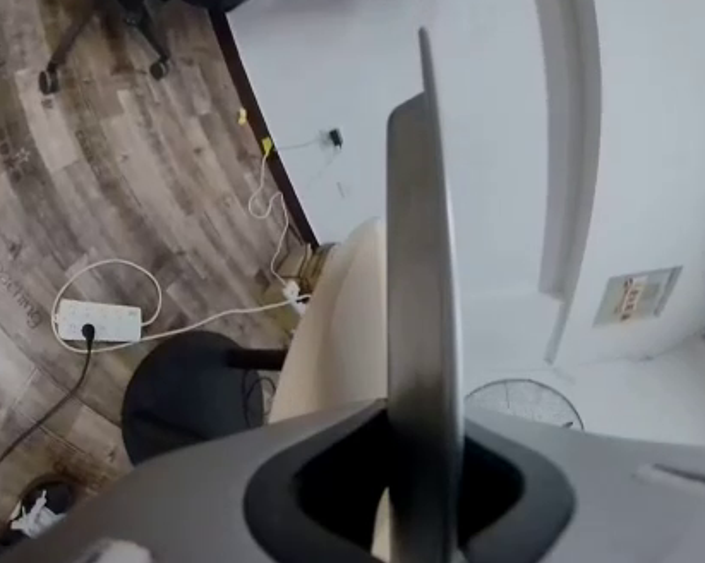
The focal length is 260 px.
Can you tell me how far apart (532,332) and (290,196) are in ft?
5.477

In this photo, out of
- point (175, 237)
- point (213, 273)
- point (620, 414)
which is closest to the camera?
point (175, 237)

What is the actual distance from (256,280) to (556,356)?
6.308ft

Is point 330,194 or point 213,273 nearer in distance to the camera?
point 213,273

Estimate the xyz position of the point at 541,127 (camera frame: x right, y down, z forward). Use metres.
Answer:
(0.738, -0.628, 0.777)

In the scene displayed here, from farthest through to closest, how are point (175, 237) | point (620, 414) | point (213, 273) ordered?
point (620, 414), point (213, 273), point (175, 237)

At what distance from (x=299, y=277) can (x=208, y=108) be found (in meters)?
0.849

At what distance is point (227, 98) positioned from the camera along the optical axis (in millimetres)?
982

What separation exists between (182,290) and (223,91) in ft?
2.856

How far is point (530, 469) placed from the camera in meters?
0.047

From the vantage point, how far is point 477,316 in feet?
4.731

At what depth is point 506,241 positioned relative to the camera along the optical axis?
115.4cm

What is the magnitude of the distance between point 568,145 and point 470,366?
5.179ft

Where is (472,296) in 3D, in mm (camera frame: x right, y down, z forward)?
(683, 87, 1377)

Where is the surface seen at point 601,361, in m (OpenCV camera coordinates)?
(1.798, 0.613, 1.343)

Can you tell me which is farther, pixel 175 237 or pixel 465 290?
pixel 465 290

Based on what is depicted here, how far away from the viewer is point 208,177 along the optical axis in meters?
0.923

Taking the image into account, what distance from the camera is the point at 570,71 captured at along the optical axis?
1.953 feet

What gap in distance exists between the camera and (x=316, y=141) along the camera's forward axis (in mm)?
1094

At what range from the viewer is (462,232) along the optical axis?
119.3 cm

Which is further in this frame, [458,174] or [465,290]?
[465,290]

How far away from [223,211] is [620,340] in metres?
2.449

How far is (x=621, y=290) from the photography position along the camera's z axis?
3.227 ft
